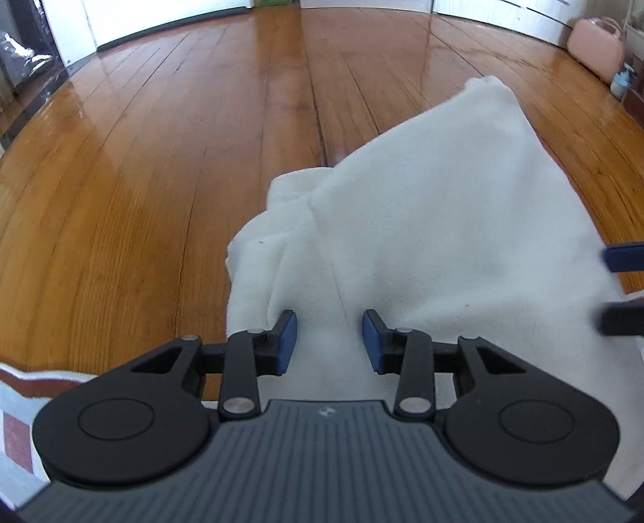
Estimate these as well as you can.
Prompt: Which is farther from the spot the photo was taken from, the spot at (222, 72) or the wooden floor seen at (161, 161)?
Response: the spot at (222, 72)

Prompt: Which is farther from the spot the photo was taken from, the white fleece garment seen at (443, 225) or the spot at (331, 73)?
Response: the spot at (331, 73)

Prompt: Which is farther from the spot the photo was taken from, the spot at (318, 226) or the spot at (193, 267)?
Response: the spot at (193, 267)

